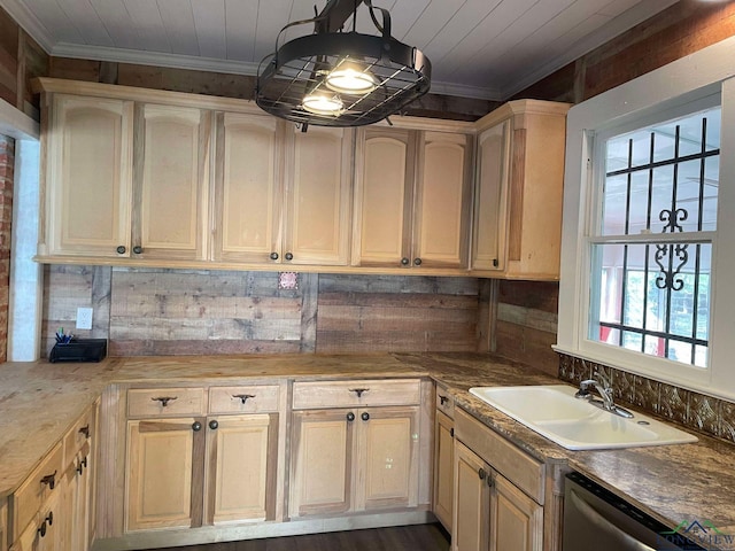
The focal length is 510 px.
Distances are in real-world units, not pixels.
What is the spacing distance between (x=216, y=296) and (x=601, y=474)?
7.47 ft

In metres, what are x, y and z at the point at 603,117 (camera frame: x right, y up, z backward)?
(1.11, 0.74, -2.40)

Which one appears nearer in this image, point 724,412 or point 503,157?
point 724,412

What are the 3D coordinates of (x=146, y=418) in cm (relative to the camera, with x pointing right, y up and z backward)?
(-107, -69, -246)

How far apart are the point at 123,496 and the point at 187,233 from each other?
1335 mm

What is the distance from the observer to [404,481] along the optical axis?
9.20 ft

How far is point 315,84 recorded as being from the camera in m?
1.61

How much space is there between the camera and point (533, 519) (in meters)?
1.76

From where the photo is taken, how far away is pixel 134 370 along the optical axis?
8.58 feet

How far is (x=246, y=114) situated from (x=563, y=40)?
1692 millimetres

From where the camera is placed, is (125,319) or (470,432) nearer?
(470,432)

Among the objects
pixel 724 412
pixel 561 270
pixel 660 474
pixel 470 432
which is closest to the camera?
pixel 660 474

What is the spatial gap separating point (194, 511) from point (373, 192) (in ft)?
6.35

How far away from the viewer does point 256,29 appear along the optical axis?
2.56 metres

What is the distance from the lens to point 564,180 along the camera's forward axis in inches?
104

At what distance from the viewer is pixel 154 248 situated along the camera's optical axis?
2.71 m

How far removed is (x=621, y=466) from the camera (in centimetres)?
158

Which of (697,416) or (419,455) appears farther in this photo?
(419,455)

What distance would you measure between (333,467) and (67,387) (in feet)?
4.40

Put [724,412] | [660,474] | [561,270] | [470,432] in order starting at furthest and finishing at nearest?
1. [561,270]
2. [470,432]
3. [724,412]
4. [660,474]

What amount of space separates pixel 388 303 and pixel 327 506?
4.16 feet

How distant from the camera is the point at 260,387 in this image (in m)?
2.61

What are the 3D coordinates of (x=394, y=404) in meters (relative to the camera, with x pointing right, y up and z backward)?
(0.15, -0.70, -2.78)
